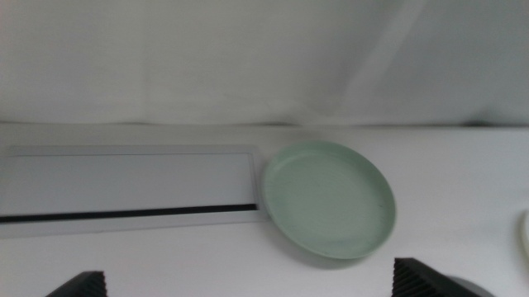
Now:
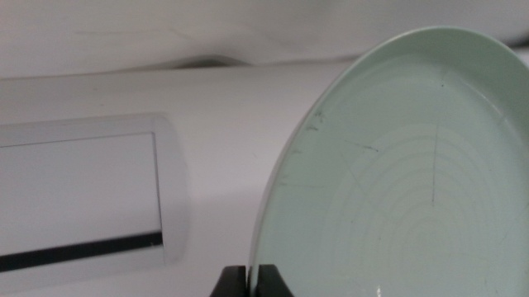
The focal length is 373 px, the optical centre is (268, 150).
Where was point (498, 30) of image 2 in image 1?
[453, 102]
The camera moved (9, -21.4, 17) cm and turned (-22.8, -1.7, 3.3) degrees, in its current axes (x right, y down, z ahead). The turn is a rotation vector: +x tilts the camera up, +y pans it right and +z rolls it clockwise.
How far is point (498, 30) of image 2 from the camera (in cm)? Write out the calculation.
Same point in image 1: (453, 102)
Lens distortion: small
With the camera's turn undone = (453, 102) rotated by (22.8, 1.7, -3.3) degrees = (489, -83)
Shift in y = -83 − 30 = -113 px
Pixels from centre = -83 − 150 = -233 px
Depth = (focal length × move down − pixels from centre × move ahead) ÷ shift = (373 × (-21.4) − (-233) × 17) ÷ (-113) = (-7982.2 − (-3961)) ÷ (-113) = -4021.2 ÷ (-113) = 35.6 cm
